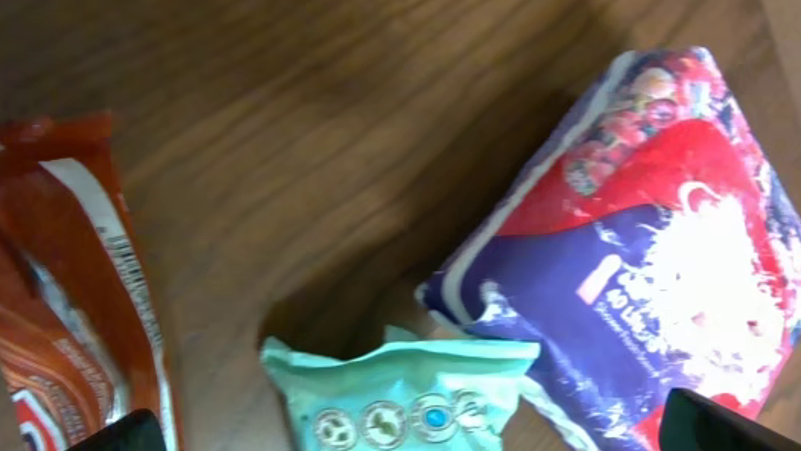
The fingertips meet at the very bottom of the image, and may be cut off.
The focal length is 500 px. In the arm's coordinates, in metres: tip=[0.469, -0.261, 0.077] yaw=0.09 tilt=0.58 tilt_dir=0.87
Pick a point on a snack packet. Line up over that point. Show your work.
Snack packet: pixel (19, 197)
Going straight down, the gripper lands at: (312, 370)
Gap right in the image ≈ -0.072 m
Gap up in the image ≈ 0.050 m
Image right, in the arm's axes = (cos(yaw), sin(yaw)) = (cos(0.09), sin(0.09)) = (0.996, 0.090)
Image up, in the arm's axes = (-sin(yaw), cos(yaw)) = (-0.090, 0.996)
Move = gap right · image right + gap up · image up = -0.072 · (0.996, 0.090) + 0.050 · (-0.090, 0.996) = (-0.076, 0.043) m
Goal = tip + move = (0.469, -0.261) + (-0.076, 0.043) = (0.393, -0.218) m
Length of the move = √((-0.076)² + 0.043²) = 0.087 m
Lined up before the move (within 0.02 m)? 0.087 ≥ 0.02, so no
